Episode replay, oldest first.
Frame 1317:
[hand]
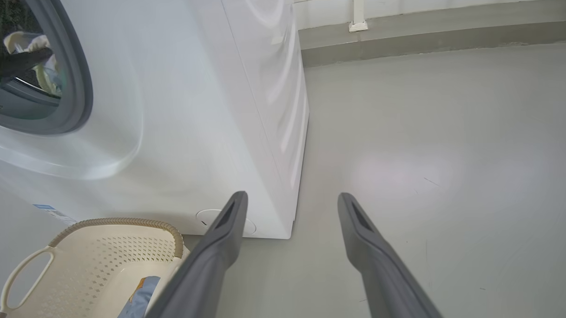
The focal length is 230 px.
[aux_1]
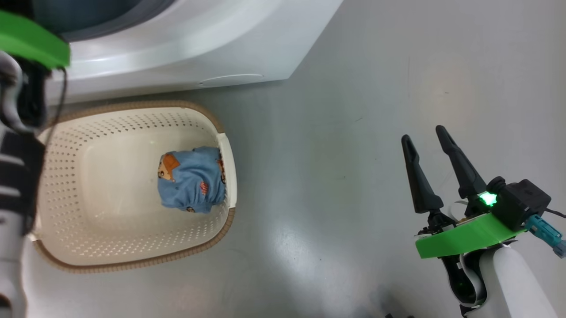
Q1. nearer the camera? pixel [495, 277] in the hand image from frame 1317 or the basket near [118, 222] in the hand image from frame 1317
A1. The closer one is pixel [495, 277] in the hand image from frame 1317.

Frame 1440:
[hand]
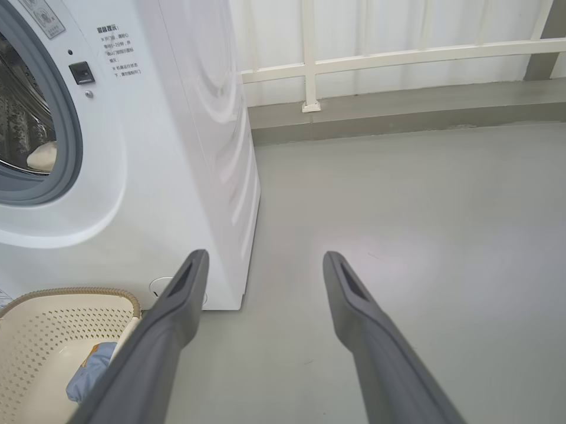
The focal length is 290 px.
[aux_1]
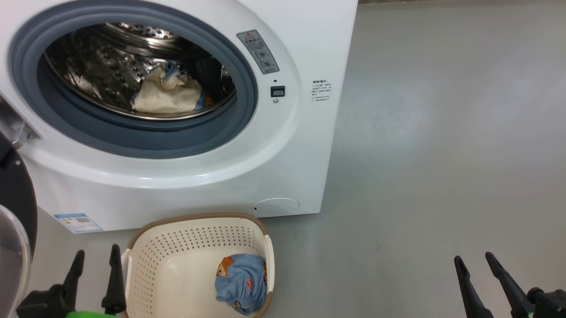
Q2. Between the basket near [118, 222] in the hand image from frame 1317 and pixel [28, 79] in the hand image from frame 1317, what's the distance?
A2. approx 261 mm

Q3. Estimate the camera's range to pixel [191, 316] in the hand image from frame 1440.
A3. Roughly 80 mm from the viewpoint.

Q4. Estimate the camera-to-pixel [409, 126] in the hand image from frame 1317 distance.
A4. Approximately 578 mm.

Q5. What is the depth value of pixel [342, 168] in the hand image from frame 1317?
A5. I'd estimate 532 mm.

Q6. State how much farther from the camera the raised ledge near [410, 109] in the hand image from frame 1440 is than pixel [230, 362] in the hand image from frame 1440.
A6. Depth difference is 573 mm.

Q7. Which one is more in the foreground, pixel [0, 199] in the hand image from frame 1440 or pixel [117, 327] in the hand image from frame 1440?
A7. Pixel [0, 199] in the hand image from frame 1440, I think.

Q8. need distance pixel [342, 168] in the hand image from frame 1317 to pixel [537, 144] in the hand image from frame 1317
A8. Somewhere around 406 mm.

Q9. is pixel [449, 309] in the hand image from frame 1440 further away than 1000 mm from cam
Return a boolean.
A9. False

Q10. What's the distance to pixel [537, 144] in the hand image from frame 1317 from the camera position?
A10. Looks like 458 mm.

